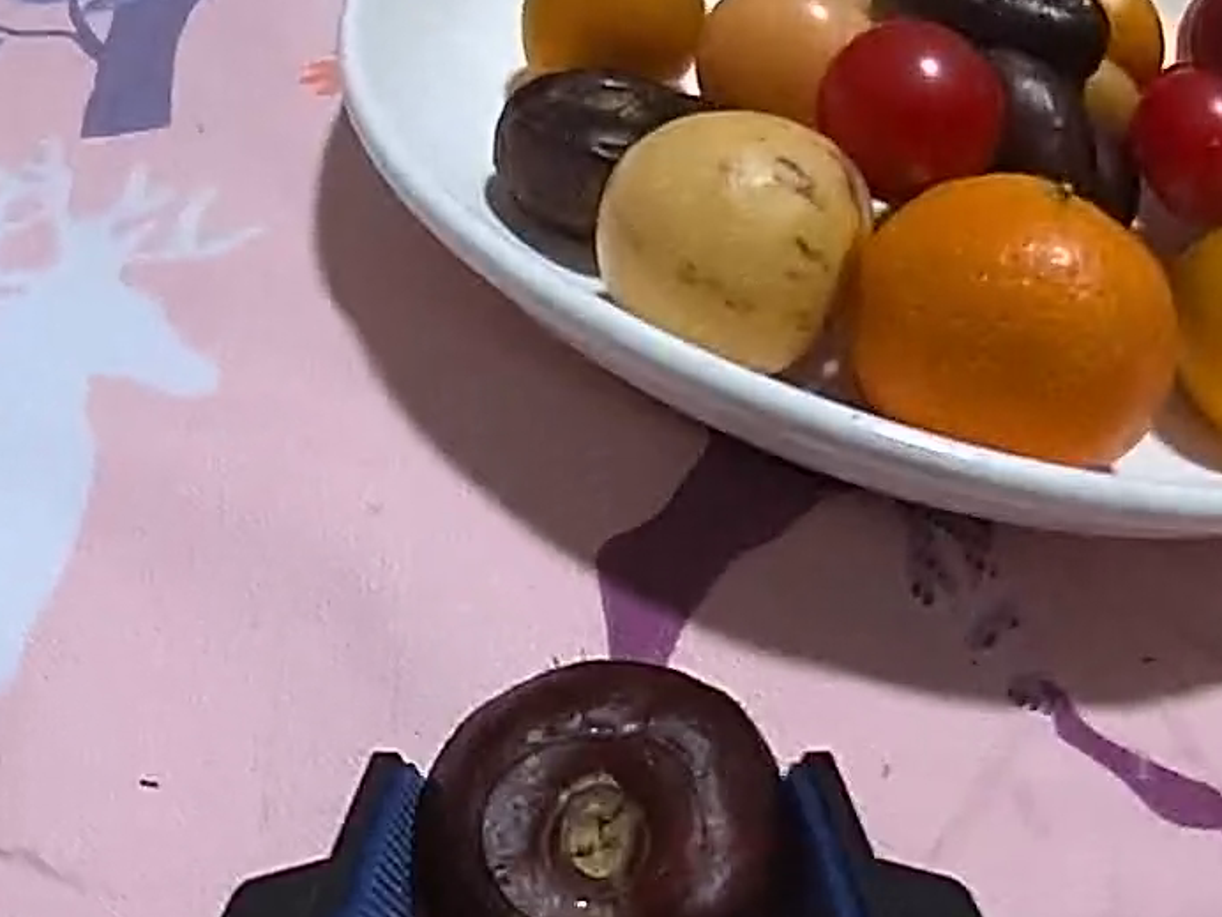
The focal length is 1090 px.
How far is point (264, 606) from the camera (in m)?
0.146
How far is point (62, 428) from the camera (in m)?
0.161
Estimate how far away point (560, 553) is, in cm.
15.5
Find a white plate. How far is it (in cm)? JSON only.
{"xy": [431, 50], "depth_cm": 20.3}
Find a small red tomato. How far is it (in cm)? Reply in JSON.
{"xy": [1206, 154], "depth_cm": 16.3}
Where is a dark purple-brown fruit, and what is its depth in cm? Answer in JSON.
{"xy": [597, 824], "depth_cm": 11.1}
